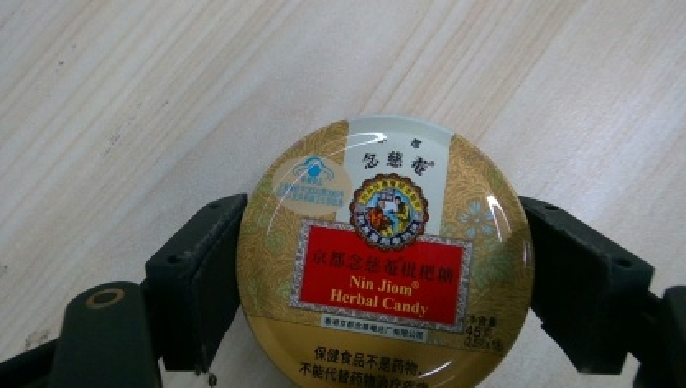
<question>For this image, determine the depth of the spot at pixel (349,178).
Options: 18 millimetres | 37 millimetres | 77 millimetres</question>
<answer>77 millimetres</answer>
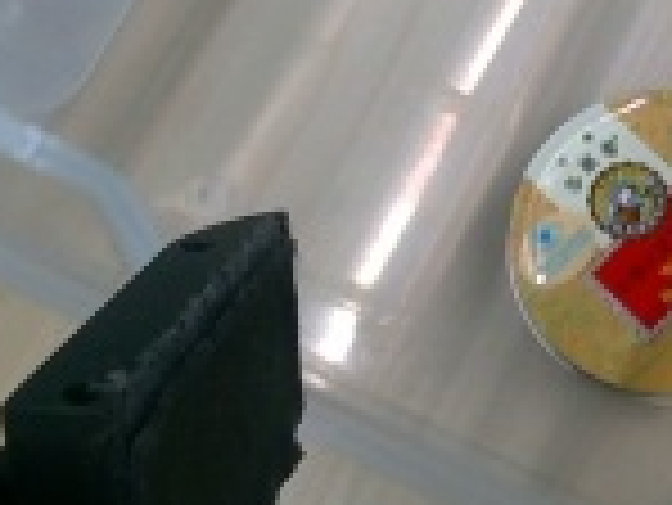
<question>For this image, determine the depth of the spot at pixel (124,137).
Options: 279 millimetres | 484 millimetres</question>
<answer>279 millimetres</answer>
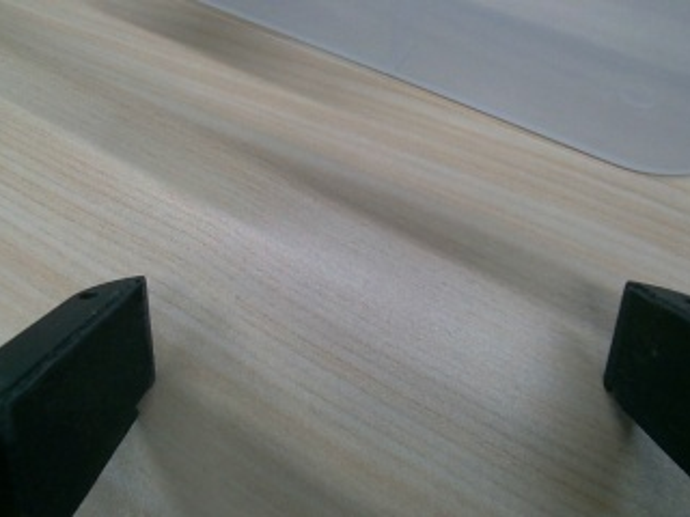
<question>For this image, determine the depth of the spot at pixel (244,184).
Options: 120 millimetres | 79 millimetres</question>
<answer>120 millimetres</answer>
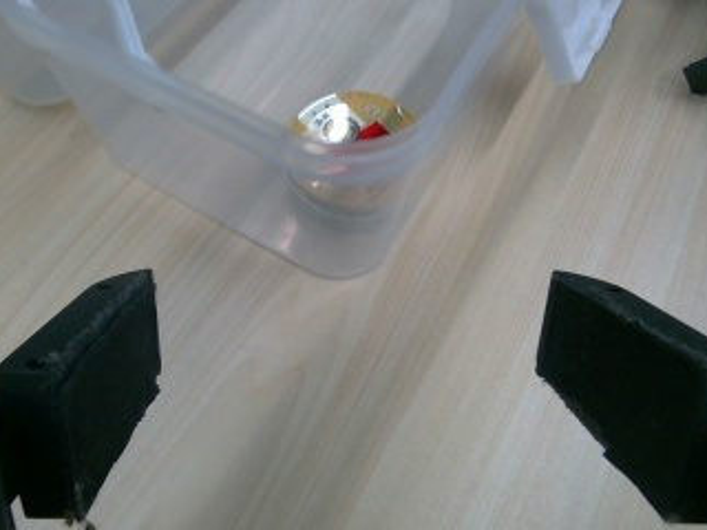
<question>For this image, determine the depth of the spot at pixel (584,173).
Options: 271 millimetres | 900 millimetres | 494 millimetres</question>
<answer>271 millimetres</answer>
